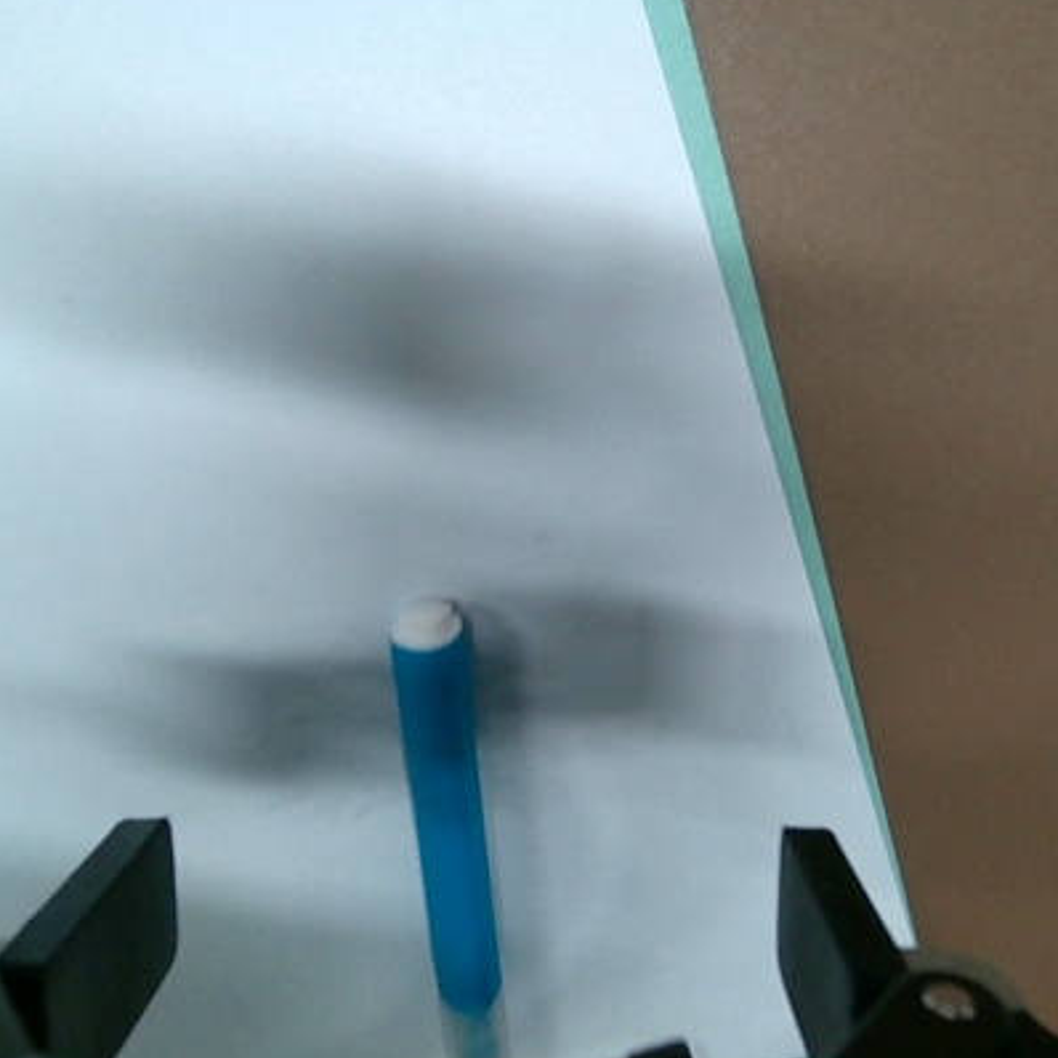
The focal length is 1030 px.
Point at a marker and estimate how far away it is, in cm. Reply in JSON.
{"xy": [431, 634], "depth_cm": 21.6}
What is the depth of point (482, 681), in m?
0.230
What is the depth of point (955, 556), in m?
0.232
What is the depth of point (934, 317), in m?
0.217
